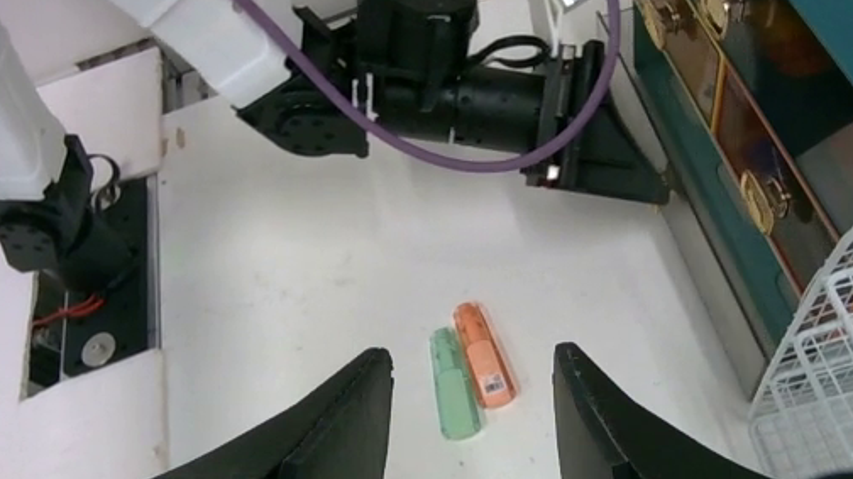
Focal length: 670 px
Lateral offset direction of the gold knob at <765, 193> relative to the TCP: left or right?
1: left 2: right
2
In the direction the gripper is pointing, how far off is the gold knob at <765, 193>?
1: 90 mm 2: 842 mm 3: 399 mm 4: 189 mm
4
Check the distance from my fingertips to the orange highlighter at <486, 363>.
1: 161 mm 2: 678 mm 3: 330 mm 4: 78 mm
3
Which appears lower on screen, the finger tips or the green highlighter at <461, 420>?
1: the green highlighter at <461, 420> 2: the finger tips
1
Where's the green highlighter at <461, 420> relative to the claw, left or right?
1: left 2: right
1
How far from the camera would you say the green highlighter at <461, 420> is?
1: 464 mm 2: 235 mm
1
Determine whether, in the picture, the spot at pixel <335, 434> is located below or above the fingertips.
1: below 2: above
1
